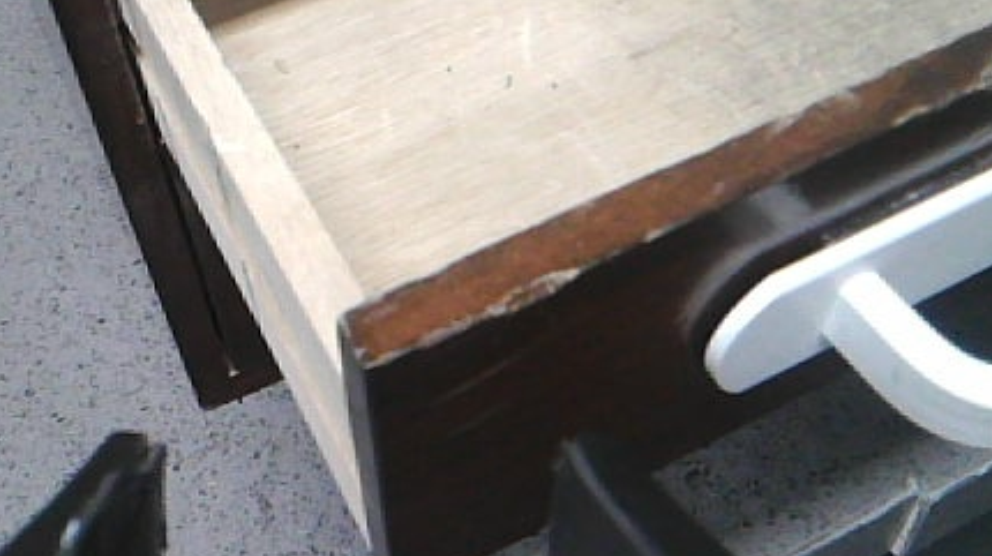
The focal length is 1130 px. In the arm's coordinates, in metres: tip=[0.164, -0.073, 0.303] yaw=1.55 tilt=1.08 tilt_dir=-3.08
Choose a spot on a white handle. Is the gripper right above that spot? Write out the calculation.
White handle: pixel (972, 400)
Spot straight below the gripper: below the image
Offset right in the image ≈ 0.082 m
Offset up in the image ≈ 0.033 m
Image right, in the arm's axes = (cos(yaw), sin(yaw)) = (cos(1.55), sin(1.55)) = (0.021, 1.000)
Image up, in the arm's axes = (-sin(yaw), cos(yaw)) = (-1.000, 0.021)
Move = offset right × image right + offset up × image up = 0.082 × (0.021, 1.000) + 0.033 × (-1.000, 0.021) = (-0.031, 0.083) m
Goal = tip + move = (0.164, -0.073) + (-0.031, 0.083) = (0.133, 0.010) m
Length of the move = √((-0.031)² + 0.083²) = 0.089 m
Lined up (within 0.02 m)? 0.089 ≥ 0.02, so no
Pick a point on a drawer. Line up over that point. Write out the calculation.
Drawer: pixel (547, 5)
Spot straight below the gripper: below the image
Offset right in the image ≈ 0.038 m
Offset up in the image ≈ 0.173 m
Image right, in the arm's axes = (cos(yaw), sin(yaw)) = (cos(1.55), sin(1.55)) = (0.021, 1.000)
Image up, in the arm's axes = (-sin(yaw), cos(yaw)) = (-1.000, 0.021)
Move = offset right × image right + offset up × image up = 0.038 × (0.021, 1.000) + 0.173 × (-1.000, 0.021) = (-0.172, 0.042) m
Goal = tip + move = (0.164, -0.073) + (-0.172, 0.042) = (-0.008, -0.031) m
Length of the move = √((-0.172)² + 0.042²) = 0.177 m
Lined up already (within 0.02 m)? 0.177 ≥ 0.02, so no
